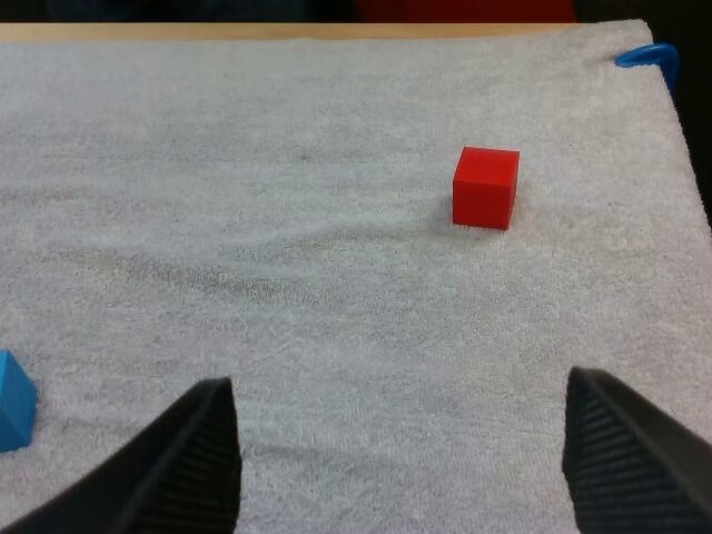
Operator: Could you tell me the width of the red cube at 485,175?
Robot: 4.3 centimeters
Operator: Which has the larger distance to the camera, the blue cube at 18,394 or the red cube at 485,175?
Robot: The red cube
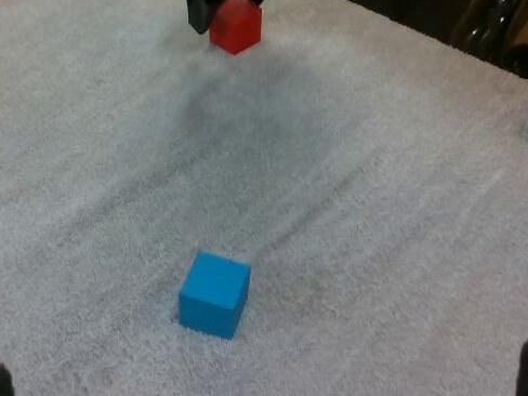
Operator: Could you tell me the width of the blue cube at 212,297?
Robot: 4.2 centimeters
